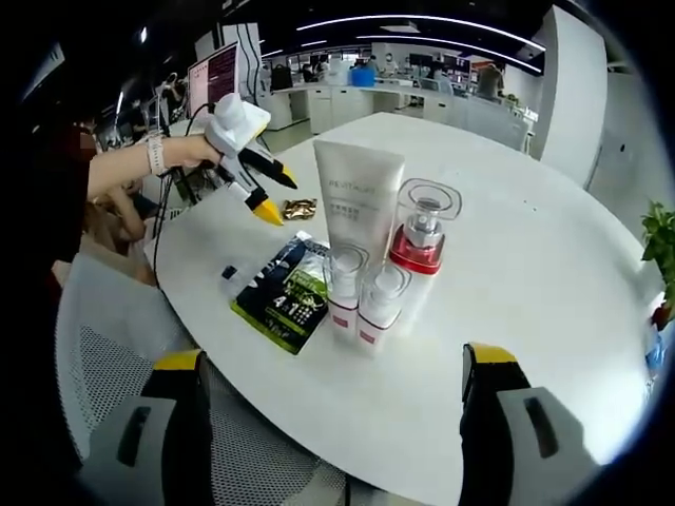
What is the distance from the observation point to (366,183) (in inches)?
5.12

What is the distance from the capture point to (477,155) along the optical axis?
1.869ft

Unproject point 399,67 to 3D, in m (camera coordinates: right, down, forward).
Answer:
(1.355, -3.961, 3.382)

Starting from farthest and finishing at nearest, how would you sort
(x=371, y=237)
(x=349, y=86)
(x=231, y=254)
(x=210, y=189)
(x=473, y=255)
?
(x=349, y=86) → (x=210, y=189) → (x=231, y=254) → (x=473, y=255) → (x=371, y=237)

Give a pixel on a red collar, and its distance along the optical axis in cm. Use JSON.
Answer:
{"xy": [420, 246], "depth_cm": 13.3}

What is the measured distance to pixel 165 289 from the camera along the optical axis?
11.21 inches

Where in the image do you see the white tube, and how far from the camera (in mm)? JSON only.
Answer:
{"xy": [358, 201], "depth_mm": 140}

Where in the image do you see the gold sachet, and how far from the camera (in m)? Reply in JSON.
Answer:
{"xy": [301, 209], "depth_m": 0.393}

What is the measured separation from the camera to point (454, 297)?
0.820 feet

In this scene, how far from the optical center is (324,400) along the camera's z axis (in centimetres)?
18.3

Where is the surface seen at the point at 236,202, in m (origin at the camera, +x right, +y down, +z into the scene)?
(-0.210, -0.106, 0.431)

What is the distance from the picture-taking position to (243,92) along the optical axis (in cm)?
276.6

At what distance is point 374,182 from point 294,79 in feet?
13.469

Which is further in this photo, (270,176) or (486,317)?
(270,176)

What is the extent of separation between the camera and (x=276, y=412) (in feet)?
0.568

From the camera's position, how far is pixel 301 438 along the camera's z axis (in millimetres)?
155

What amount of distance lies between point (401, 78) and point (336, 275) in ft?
17.308

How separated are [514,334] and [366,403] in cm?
20.2

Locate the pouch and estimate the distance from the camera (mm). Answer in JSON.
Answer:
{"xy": [280, 295], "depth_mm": 270}

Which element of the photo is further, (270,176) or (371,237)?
(270,176)

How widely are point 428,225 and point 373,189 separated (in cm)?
3.9

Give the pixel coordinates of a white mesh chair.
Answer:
[116, 368]
